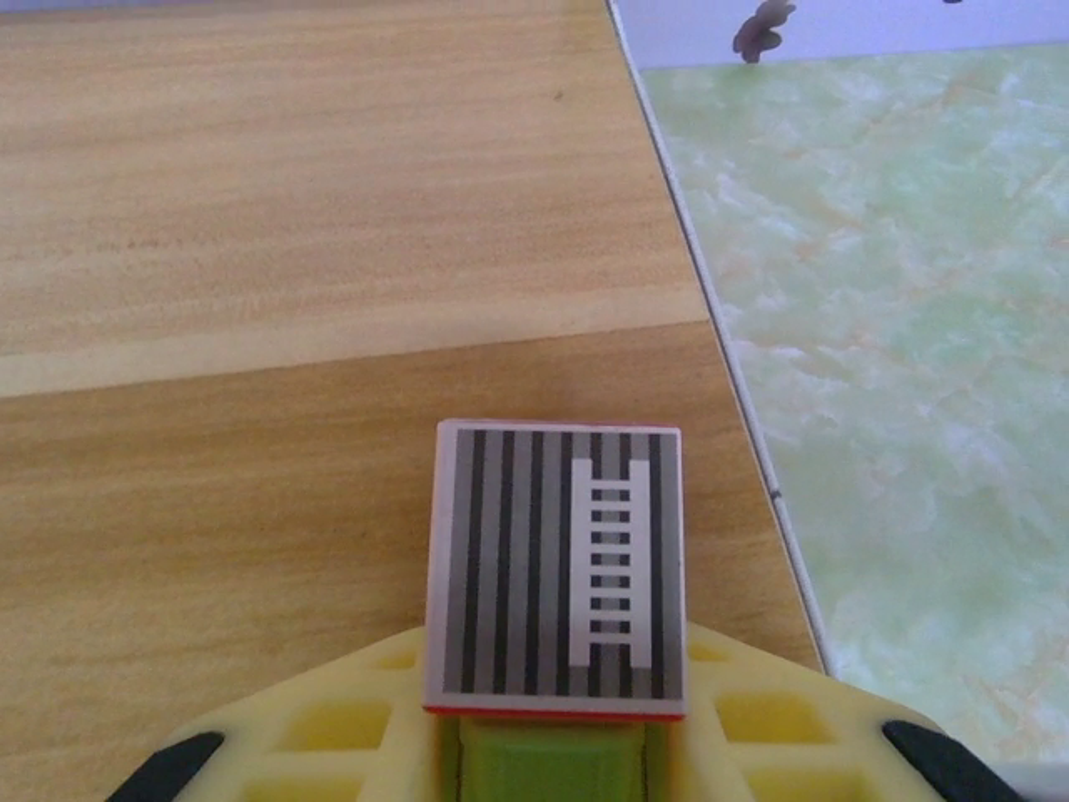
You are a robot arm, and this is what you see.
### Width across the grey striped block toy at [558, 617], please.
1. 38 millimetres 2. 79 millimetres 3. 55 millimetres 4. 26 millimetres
4.

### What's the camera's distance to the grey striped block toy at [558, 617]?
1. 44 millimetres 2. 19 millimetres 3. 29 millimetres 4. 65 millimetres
4.

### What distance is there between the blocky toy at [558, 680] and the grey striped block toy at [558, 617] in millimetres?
6 millimetres

